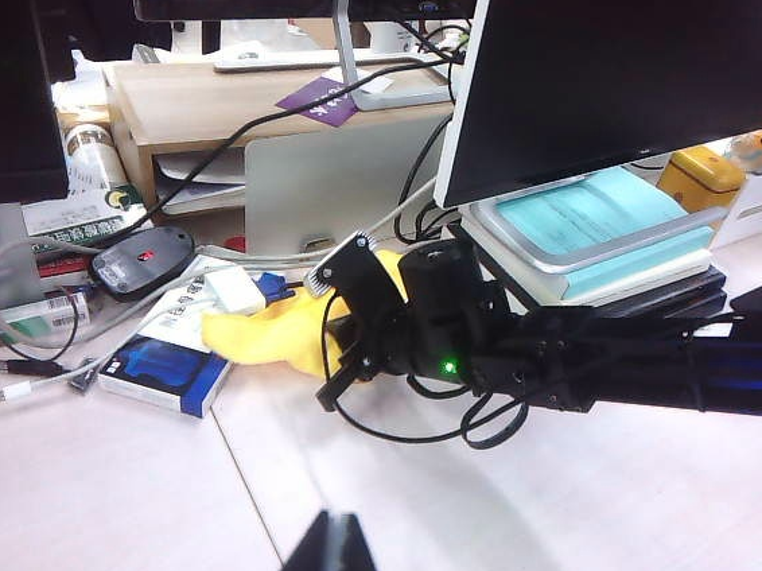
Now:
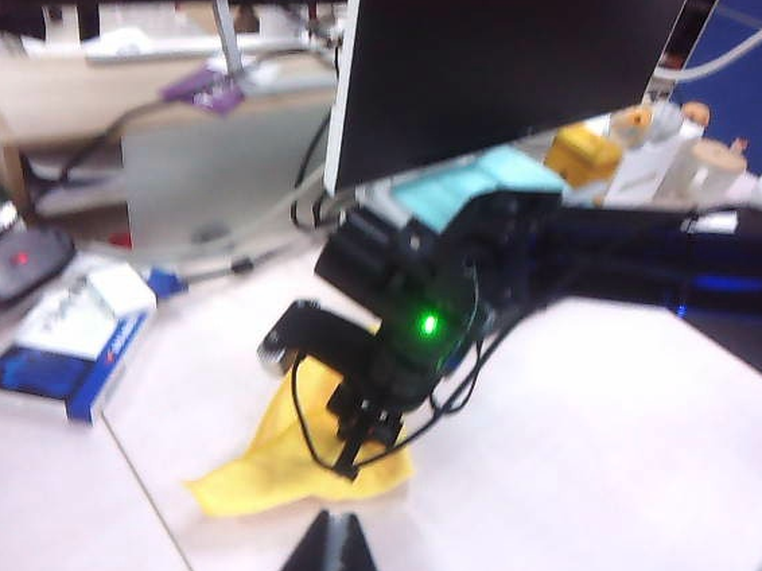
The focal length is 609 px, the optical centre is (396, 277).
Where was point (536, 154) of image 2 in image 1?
[648, 176]
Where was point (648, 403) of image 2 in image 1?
out of view
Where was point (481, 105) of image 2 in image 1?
[600, 124]
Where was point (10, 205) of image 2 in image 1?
[140, 204]
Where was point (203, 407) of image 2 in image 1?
[304, 410]
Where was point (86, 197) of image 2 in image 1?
[208, 200]
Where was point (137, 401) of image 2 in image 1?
[244, 399]
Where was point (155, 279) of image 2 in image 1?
[265, 283]
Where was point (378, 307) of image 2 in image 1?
moved
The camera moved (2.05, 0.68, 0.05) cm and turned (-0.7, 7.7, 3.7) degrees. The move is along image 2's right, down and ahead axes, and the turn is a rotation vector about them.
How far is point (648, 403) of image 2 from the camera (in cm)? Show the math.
Same point in image 1: out of view, so can't triangulate
Depth ~ 65.7 cm
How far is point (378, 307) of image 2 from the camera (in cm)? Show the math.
Same point in image 1: it moved, so can't triangulate
Depth ~ 39.9 cm
